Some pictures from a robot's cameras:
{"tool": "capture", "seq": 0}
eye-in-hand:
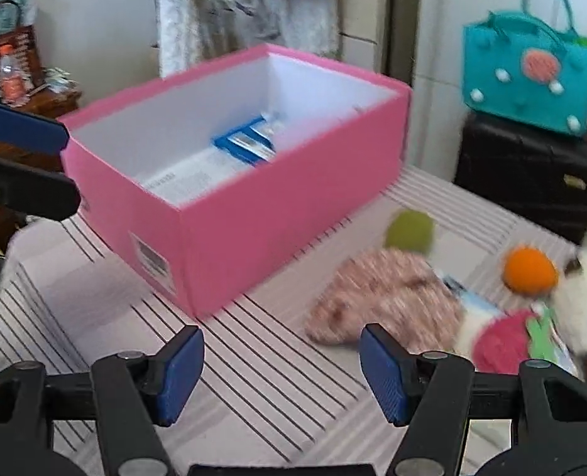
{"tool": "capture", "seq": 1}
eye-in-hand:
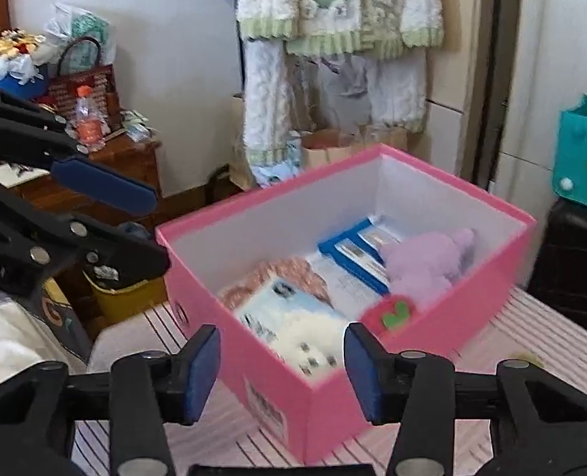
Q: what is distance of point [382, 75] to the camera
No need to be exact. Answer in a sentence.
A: The depth of point [382, 75] is 1.27 m.
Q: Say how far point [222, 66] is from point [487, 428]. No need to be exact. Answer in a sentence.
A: The straight-line distance between point [222, 66] and point [487, 428] is 1.50 m.
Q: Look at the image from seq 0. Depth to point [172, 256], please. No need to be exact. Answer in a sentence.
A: The depth of point [172, 256] is 0.30 m.
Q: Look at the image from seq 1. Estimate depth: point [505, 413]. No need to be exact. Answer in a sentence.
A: The camera is separated from point [505, 413] by 0.08 m.
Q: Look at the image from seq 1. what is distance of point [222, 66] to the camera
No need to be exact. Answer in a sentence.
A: Relative to the camera, point [222, 66] sits at a depth of 1.56 m.
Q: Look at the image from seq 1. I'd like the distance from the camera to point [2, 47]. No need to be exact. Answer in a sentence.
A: Point [2, 47] has a depth from the camera of 0.94 m.
